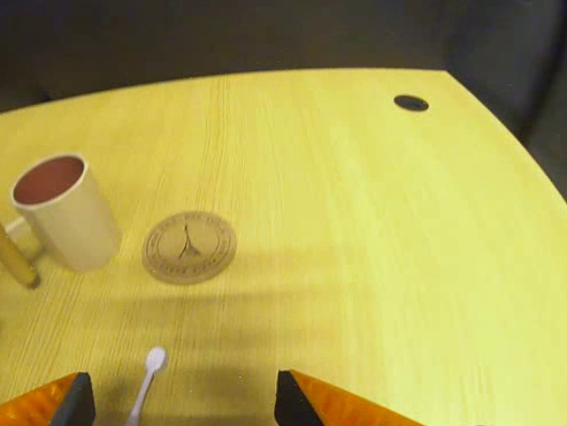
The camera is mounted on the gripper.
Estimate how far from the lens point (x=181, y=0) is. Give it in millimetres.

439 millimetres, roughly.

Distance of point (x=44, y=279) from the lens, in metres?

Maybe 0.306 metres.

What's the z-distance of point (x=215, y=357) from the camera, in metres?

I'd estimate 0.259 metres.

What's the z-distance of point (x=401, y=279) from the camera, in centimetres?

30.9 centimetres.

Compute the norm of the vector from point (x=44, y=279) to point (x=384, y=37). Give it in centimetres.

It's about 63.2 centimetres.

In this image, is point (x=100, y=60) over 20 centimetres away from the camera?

yep

